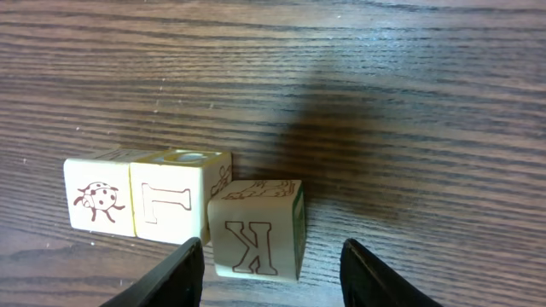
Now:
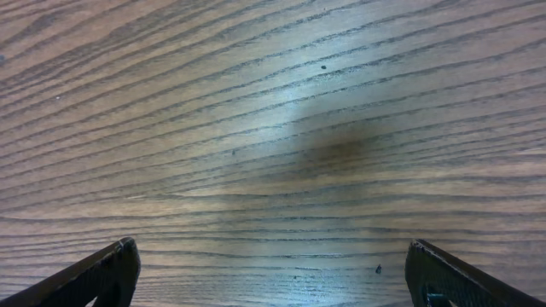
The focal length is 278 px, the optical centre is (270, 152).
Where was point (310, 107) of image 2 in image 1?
out of view
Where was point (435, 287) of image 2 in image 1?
on the gripper
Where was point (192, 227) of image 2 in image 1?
out of view
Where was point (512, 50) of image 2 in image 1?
out of view
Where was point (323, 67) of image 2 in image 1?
out of view
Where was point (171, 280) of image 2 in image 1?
[436, 37]
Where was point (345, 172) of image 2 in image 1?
out of view
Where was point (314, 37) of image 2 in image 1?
out of view
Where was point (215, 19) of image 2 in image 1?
out of view
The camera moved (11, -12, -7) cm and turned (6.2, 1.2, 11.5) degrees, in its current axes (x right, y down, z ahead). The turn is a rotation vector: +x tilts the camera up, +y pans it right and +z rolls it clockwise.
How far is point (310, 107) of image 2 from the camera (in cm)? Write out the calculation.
Match in image 1: out of view, so can't triangulate
Depth ≈ 14.4 cm
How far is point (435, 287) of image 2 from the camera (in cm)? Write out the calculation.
Match in image 1: it moves with the camera, so can't triangulate
Depth ≈ 7.9 cm
